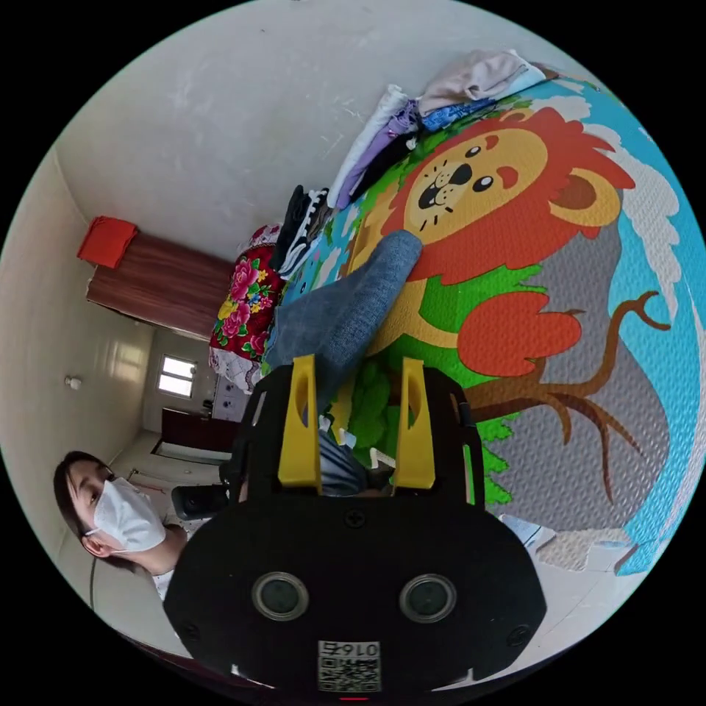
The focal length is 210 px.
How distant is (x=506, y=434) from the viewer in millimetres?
124

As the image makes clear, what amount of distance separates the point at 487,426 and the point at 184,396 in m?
5.403

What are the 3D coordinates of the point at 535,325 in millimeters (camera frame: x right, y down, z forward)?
(140, -26, 122)

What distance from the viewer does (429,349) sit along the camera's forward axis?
0.209 meters

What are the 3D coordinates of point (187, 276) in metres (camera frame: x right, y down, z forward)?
(-1.489, -0.729, 1.391)

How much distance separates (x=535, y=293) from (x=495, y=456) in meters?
0.134

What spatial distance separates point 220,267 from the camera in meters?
1.561

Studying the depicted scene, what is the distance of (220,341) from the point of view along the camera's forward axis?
3.760ft

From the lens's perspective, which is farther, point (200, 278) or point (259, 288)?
point (200, 278)

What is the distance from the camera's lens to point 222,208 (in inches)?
39.52

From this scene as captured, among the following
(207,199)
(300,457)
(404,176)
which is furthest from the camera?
(207,199)

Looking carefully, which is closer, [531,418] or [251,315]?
[531,418]

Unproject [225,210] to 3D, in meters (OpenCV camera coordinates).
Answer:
(-0.888, -1.014, 1.027)

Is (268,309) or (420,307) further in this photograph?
(268,309)

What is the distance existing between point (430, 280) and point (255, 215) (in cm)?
144.2

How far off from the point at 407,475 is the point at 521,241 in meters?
0.217

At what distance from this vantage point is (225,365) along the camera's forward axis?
1.131 meters

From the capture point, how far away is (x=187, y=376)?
3748 millimetres

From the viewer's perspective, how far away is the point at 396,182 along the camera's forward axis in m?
0.383

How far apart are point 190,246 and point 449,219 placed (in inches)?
86.43

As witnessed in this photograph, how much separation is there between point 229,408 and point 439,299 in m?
4.939

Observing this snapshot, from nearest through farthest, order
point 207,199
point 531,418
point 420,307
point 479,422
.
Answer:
1. point 531,418
2. point 479,422
3. point 420,307
4. point 207,199

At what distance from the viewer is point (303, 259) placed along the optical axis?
87.9cm
